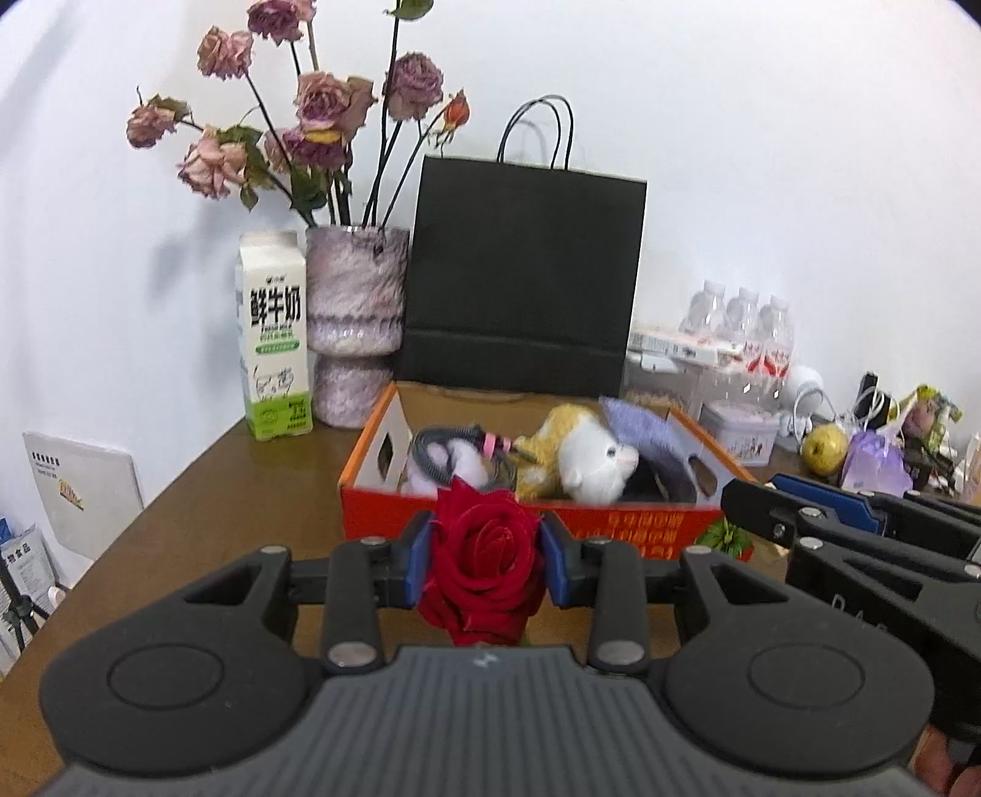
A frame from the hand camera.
camera-frame move from the worktop near (244,479) to the plush cat near (588,460): 31.8 cm right, 3.0 cm up and 5.8 cm back
For the milk carton near (273,338) to get to the black paper bag near (526,270), it must be dragged across the image to the right.
To place the black paper bag near (526,270) at the vase near (355,319), the robot would have to move it horizontally to the left in the image.
versus the red rose near (484,552), the milk carton near (273,338) in camera depth: farther
Sliding the black paper bag near (526,270) over to the plush cat near (588,460) would move it in the image in this vertical direction: down.
Horizontal move in the image needed to bring the red rose near (484,552) to the milk carton near (273,338): left.
